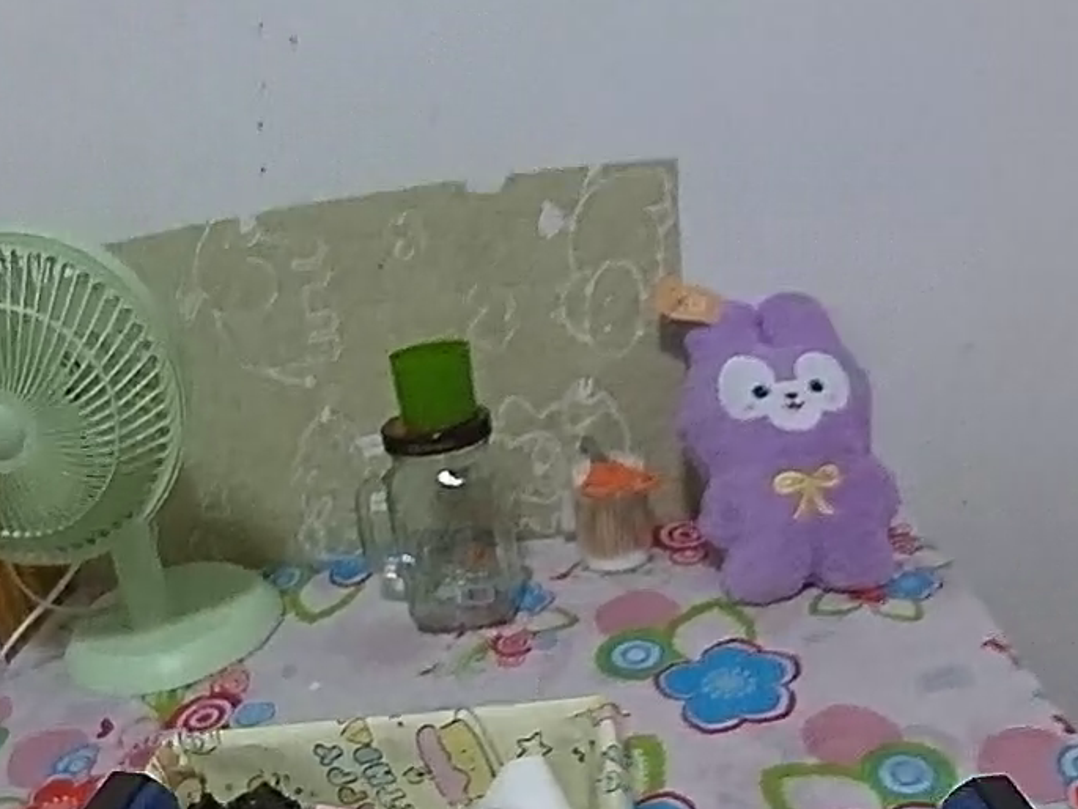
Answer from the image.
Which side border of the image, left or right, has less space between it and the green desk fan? left
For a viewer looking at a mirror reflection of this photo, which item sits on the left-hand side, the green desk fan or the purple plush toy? the purple plush toy
